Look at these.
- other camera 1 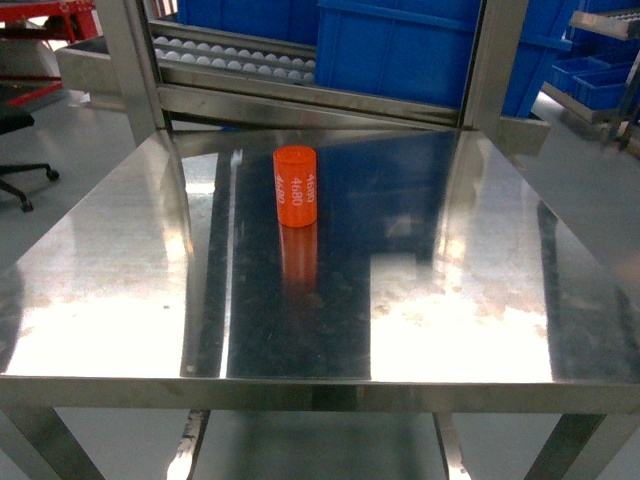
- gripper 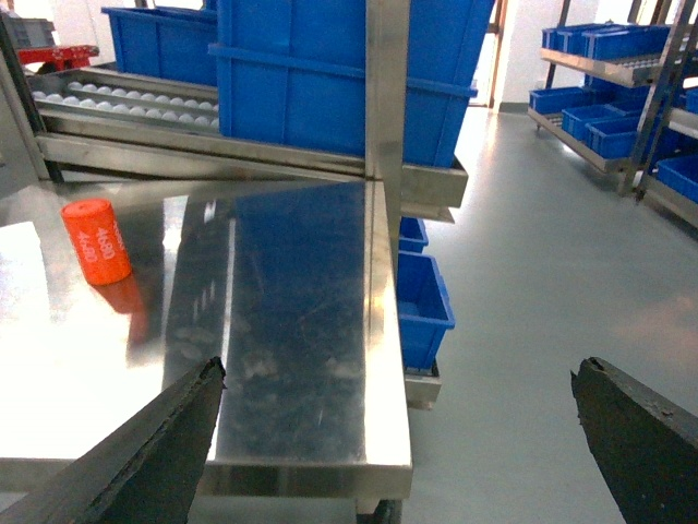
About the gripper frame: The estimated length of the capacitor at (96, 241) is 93 millimeters.
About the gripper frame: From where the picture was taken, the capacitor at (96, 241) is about 448 millimeters away.
